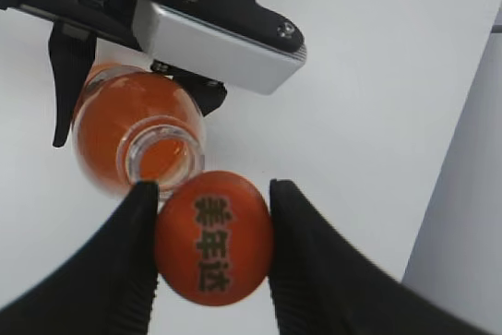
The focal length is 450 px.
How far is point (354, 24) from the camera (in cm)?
45.8
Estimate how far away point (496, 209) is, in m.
0.547
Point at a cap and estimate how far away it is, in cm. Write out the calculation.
Location: (213, 237)
Opposite edges: (214, 171), (214, 306)
Span in pixels = 306 - 171 = 135 px
Real span: about 3.0 cm
Depth = focal length * real span / span in pixels = 450 * 3.0 / 135 = 10.0 cm
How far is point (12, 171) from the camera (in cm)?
35.1
